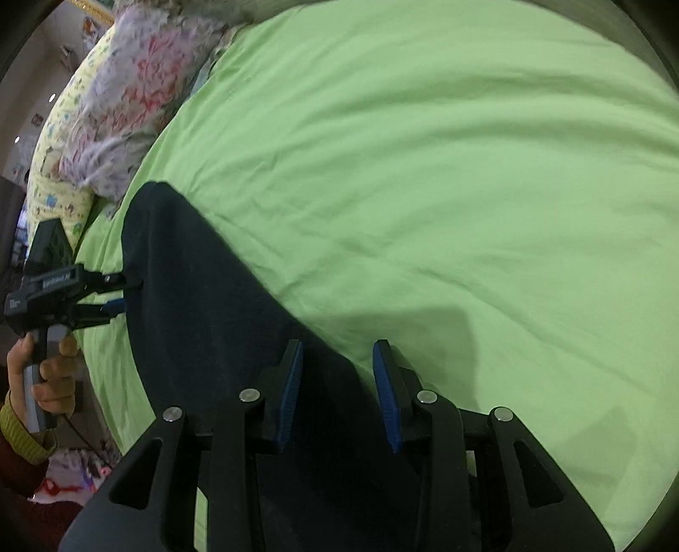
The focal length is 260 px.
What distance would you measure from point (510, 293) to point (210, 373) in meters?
0.177

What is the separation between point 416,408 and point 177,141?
38.7cm

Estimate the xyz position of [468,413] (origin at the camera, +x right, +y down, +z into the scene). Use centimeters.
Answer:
(4.5, 4.5, 7.1)

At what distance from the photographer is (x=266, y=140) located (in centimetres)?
17.6

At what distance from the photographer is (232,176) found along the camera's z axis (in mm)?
185

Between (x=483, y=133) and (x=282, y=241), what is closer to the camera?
(x=483, y=133)

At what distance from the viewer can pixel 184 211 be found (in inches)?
7.75

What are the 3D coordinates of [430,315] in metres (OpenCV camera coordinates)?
(0.041, 0.016, 0.108)

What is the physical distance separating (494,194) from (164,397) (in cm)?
27.1

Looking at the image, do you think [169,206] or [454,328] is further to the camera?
[169,206]

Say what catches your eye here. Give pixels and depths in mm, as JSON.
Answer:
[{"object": "pants", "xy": [204, 289], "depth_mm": 165}]

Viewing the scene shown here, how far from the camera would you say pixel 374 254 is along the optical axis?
124mm

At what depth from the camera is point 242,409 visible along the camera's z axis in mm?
69

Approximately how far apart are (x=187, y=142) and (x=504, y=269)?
35.3cm

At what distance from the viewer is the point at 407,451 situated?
0.064 m

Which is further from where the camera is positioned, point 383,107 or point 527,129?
point 383,107

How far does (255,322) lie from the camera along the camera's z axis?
14.2cm

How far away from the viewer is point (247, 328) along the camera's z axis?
0.142 m
